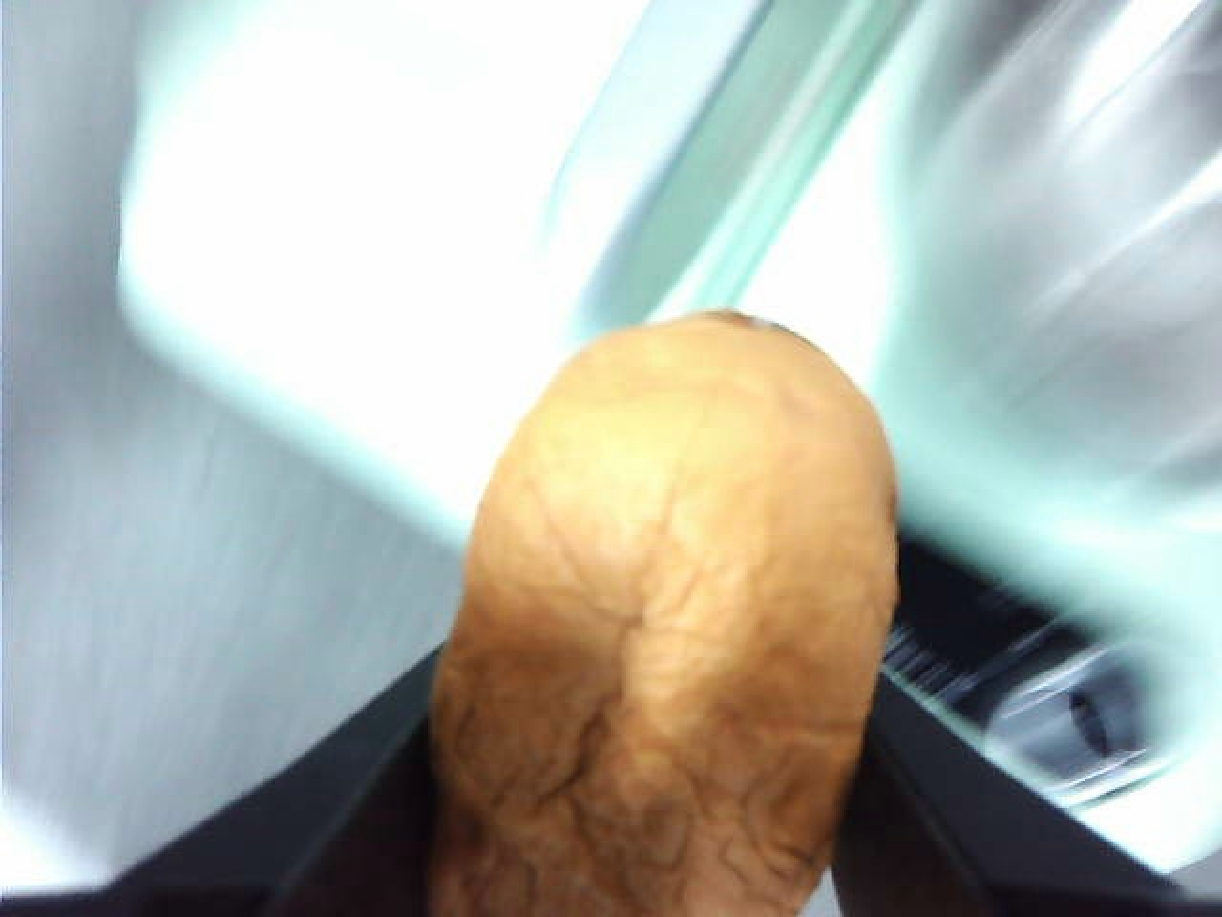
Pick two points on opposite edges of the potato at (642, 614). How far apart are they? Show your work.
Real size ≈ 4.3 cm
Opposite edges: (460, 612), (891, 617)
Size in the image = √((891 − 460)² + (617 − 612)²) = 431 px
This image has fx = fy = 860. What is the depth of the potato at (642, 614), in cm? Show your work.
Distance from the camera = focal length × real size ÷ size in the image = 860 × 4.3 ÷ 431 = 8.6 cm
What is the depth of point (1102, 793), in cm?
21.7
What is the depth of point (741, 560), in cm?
7.8
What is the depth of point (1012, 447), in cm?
22.2
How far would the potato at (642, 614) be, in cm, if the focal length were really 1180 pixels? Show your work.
Distance from the camera = focal length × real size ÷ size in the image = 1180 × 4.3 ÷ 431 = 11.8 cm
